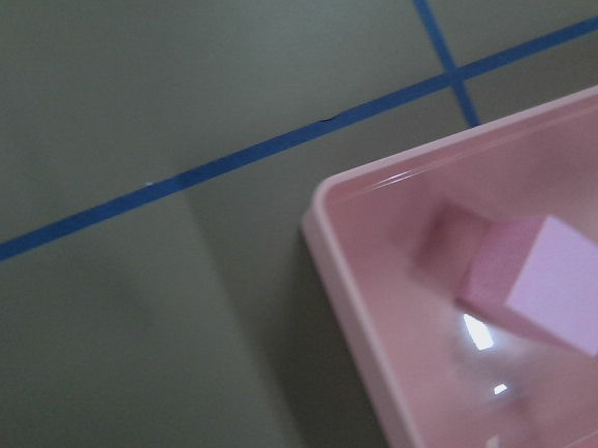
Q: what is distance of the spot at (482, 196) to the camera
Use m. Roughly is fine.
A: 0.34 metres, roughly.
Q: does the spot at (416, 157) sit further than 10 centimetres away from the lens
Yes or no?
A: Yes
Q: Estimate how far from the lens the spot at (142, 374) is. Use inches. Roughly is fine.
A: Depth: 13 inches.
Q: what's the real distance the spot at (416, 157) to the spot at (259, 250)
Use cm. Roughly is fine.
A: Somewhere around 13 centimetres.
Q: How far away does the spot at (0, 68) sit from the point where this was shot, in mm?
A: Maybe 338 millimetres.
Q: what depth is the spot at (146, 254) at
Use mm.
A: The depth is 336 millimetres.
